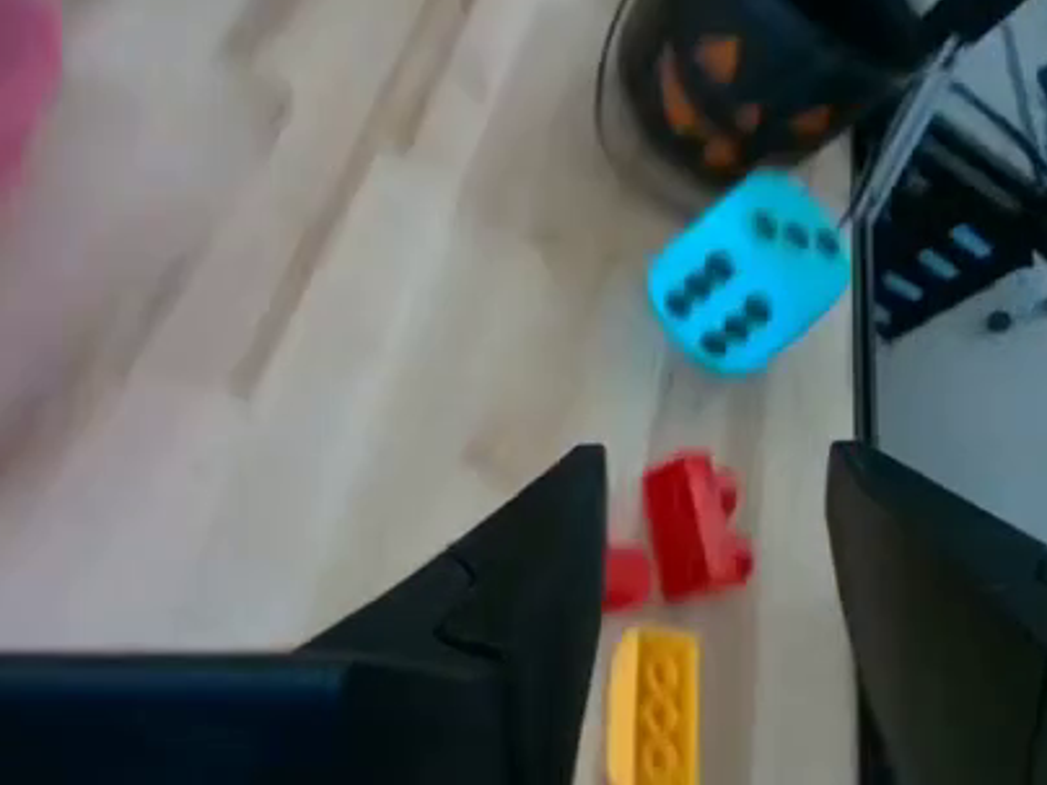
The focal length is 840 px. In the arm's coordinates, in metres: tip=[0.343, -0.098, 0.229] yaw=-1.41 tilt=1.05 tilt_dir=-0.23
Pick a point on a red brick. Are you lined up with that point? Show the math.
Red brick: at (690, 532)
Where the gripper would land if lowered straight down: (283, 717)
Gap right in the image: about 0.152 m
Gap up in the image: about 0.087 m
Image right, in the arm's axes = (cos(yaw), sin(yaw)) = (cos(-1.41), sin(-1.41)) = (0.160, -0.987)
Image up, in the arm's axes = (-sin(yaw), cos(yaw)) = (0.987, 0.160)
Move = gap right * image right + gap up * image up = 0.152 * (0.160, -0.987) + 0.087 * (0.987, 0.160) = (0.110, -0.136) m
New position = tip + move = (0.343, -0.098) + (0.110, -0.136) = (0.453, -0.234) m
Length of the move = sqrt(0.110^2 + (-0.136)^2) = 0.175 m
Lined up (within 0.02 m)? 0.175 >= 0.02, so no
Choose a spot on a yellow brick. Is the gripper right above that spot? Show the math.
Yellow brick: at (649, 698)
Where the gripper would land if lowered straight down: (283, 717)
Gap right in the image: about 0.135 m
Gap up in the image: about 0.017 m
Image right, in the arm's axes = (cos(yaw), sin(yaw)) = (cos(-1.41), sin(-1.41)) = (0.160, -0.987)
Image up, in the arm's axes = (-sin(yaw), cos(yaw)) = (0.987, 0.160)
Move = gap right * image right + gap up * image up = 0.135 * (0.160, -0.987) + 0.017 * (0.987, 0.160) = (0.038, -0.131) m
New position = tip + move = (0.343, -0.098) + (0.038, -0.131) = (0.381, -0.229) m
Length of the move = sqrt(0.038^2 + (-0.131)^2) = 0.136 m
Lined up (within 0.02 m)? 0.136 >= 0.02, so no
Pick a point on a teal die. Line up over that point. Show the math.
Teal die: at (750, 268)
Where the gripper would land if lowered straight down: (283, 717)
Gap right in the image: about 0.161 m
Gap up in the image: about 0.212 m
Image right, in the arm's axes = (cos(yaw), sin(yaw)) = (cos(-1.41), sin(-1.41)) = (0.160, -0.987)
Image up, in the arm's axes = (-sin(yaw), cos(yaw)) = (0.987, 0.160)
Move = gap right * image right + gap up * image up = 0.161 * (0.160, -0.987) + 0.212 * (0.987, 0.160) = (0.235, -0.125) m
New position = tip + move = (0.343, -0.098) + (0.235, -0.125) = (0.578, -0.223) m
Length of the move = sqrt(0.235^2 + (-0.125)^2) = 0.266 m
Lined up already (within 0.02 m)? 0.266 >= 0.02, so no
